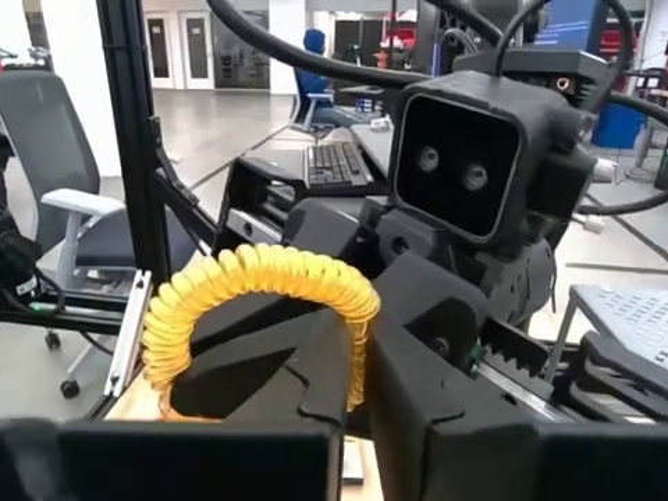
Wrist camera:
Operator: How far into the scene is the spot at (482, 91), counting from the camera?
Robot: 152 millimetres.
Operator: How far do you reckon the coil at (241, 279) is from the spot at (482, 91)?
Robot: 108 millimetres.
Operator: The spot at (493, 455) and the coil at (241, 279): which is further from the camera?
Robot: The coil at (241, 279).
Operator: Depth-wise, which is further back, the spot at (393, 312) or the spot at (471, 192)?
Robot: The spot at (471, 192).
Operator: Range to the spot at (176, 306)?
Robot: 93 millimetres.
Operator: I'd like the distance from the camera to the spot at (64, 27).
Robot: 3305 millimetres.
